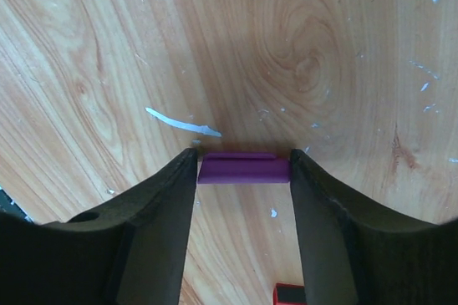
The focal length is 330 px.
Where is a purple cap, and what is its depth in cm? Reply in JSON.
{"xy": [223, 168], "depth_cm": 14.4}
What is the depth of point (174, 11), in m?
0.115
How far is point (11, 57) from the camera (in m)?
0.127
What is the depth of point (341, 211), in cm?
7.8
